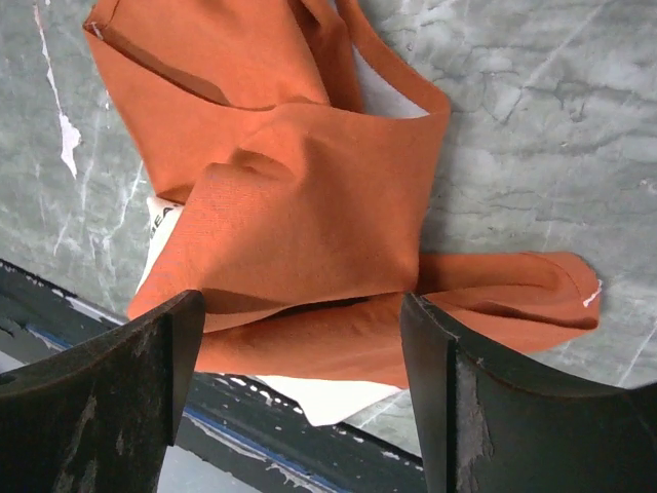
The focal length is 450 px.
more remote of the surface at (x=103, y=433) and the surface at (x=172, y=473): surface at (x=172, y=473)
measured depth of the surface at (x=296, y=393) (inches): 10.4
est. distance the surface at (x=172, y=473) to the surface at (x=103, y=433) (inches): 14.4
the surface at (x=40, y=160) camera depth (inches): 10.2
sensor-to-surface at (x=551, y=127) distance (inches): 5.6
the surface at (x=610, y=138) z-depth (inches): 5.4
